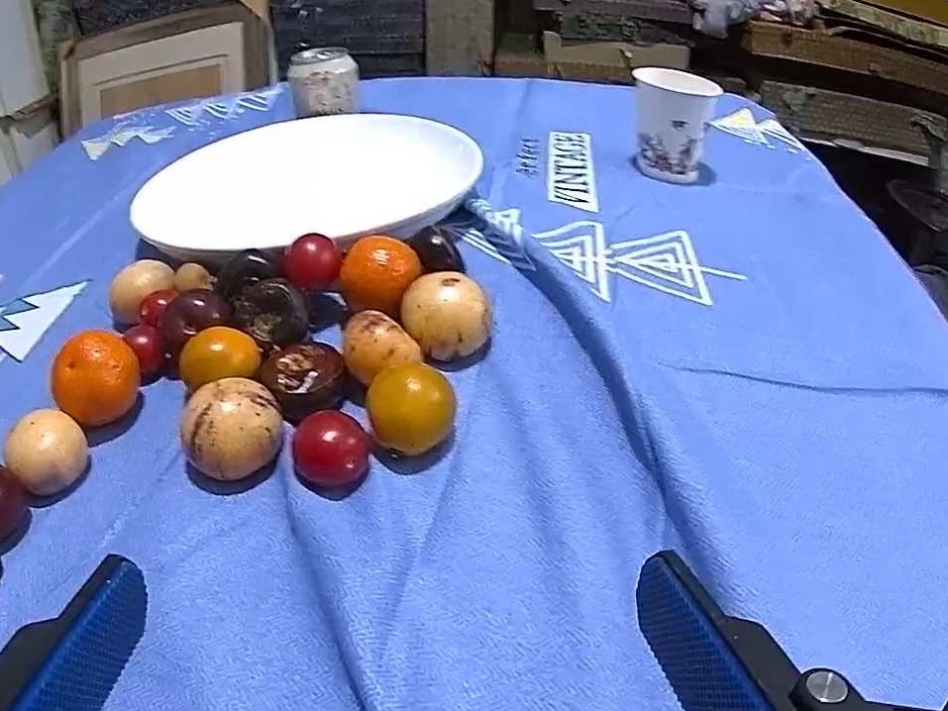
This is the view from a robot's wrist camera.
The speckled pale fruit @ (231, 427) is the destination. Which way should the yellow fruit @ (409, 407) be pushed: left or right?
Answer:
left
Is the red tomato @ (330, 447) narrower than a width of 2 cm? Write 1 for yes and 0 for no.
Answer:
0
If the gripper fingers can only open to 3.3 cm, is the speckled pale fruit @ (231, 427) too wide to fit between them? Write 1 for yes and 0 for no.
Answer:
1
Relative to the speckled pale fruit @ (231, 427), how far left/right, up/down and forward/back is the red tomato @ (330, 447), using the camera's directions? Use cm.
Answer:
right by 4.0 cm, down by 0.7 cm, back by 0.4 cm
